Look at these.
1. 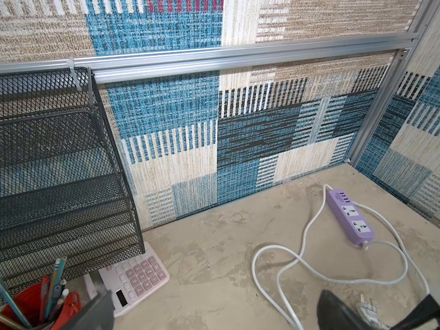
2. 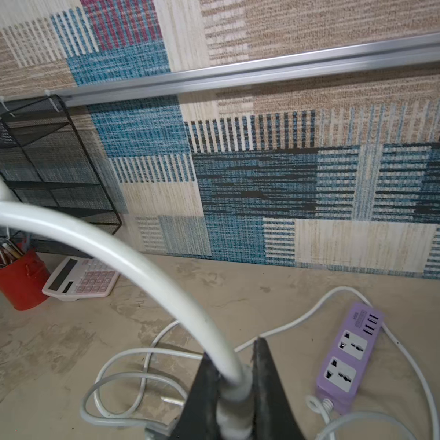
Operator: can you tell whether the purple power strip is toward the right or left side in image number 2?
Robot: right
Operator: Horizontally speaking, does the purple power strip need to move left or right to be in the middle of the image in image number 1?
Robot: left
